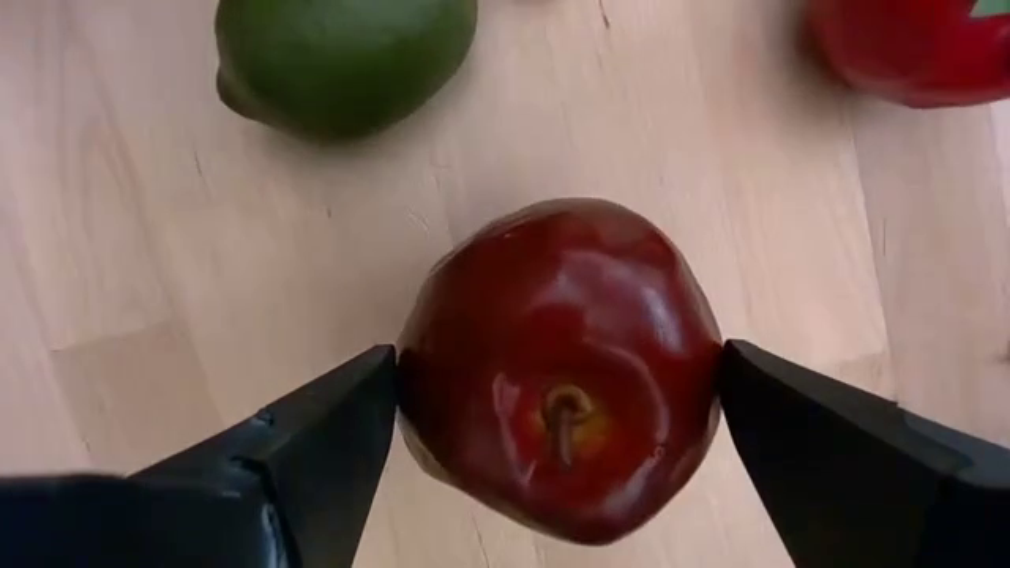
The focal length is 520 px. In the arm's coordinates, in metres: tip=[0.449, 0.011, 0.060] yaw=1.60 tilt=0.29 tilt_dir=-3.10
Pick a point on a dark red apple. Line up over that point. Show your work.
Dark red apple: at (551, 316)
Spot straight below the gripper: (554, 372)
Error right in the picture: about -0.002 m
Error up in the picture: about 0.014 m
Picture right, in the arm's axes = (cos(yaw), sin(yaw)) = (cos(1.60), sin(1.60)) = (-0.029, 1.000)
Picture up, in the arm's axes = (-sin(yaw), cos(yaw)) = (-1.000, -0.029)
Move = error right * picture right + error up * picture up = -0.002 * (-0.029, 1.000) + 0.014 * (-1.000, -0.029) = (-0.014, -0.002) m
New position = tip + move = (0.449, 0.011) + (-0.014, -0.002) = (0.435, 0.009) m
Distance to move = sqrt((-0.014)^2 + (-0.002)^2) = 0.014 m
Lined up already (within 0.02 m)? 0.014 < 0.02, so yes
